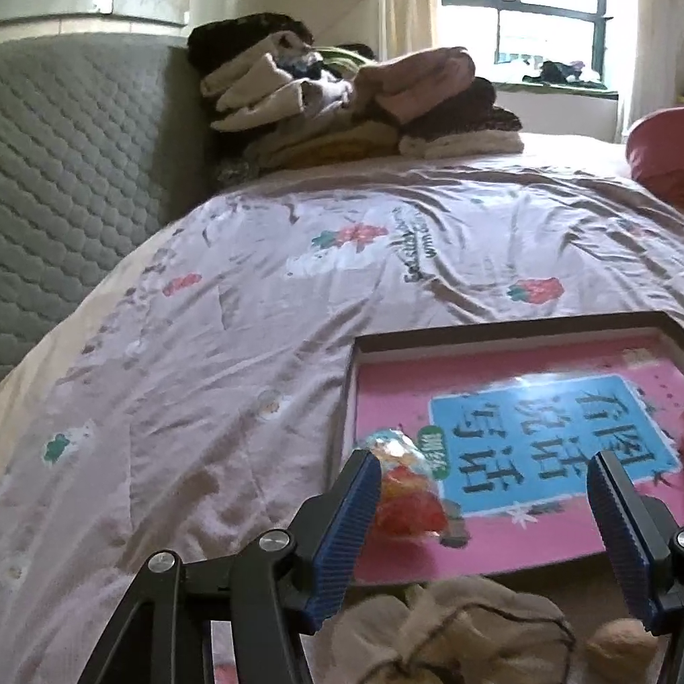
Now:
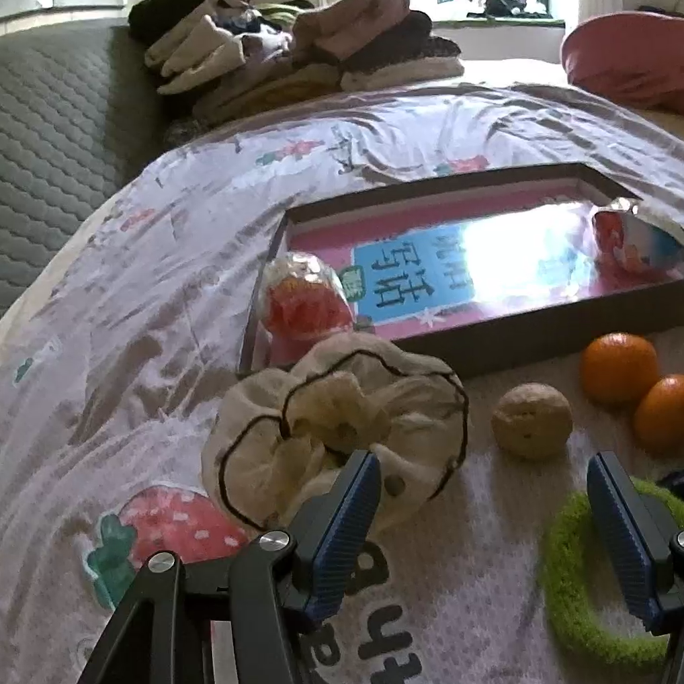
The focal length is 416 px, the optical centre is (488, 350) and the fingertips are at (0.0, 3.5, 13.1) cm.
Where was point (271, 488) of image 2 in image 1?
out of view
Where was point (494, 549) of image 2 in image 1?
out of view
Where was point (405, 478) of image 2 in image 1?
out of view
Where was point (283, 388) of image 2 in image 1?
[402, 634]
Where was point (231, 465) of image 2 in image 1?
out of view
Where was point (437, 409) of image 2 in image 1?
[544, 647]
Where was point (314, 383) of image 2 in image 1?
[435, 636]
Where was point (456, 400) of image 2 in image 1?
[562, 638]
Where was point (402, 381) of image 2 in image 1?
[515, 628]
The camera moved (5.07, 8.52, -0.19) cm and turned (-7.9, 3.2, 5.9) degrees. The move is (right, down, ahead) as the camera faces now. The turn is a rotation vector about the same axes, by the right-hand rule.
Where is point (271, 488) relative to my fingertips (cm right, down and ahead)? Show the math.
Match in image 1: out of view, so can't triangulate
Depth ≈ 13.3 cm
Right of the camera ≈ -8.1 cm
Down from the camera ≈ 5.1 cm
From the fingertips = (right, down, depth) − fingertips = (-8.1, 5.1, 13.3) − (0.0, 3.5, 13.1) = (-8.1, 1.6, 0.2) cm
Between the fingers? no
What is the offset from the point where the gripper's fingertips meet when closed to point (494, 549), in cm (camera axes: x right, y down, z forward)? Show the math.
Match in image 1: out of view, so can't triangulate
Depth ≈ 15.3 cm
Right of the camera ≈ 0.2 cm
Down from the camera ≈ 8.0 cm
From the fingertips = (right, down, depth) − fingertips = (0.2, 8.0, 15.3) − (0.0, 3.5, 13.1) = (0.2, 4.5, 2.2) cm
Between the fingers? no
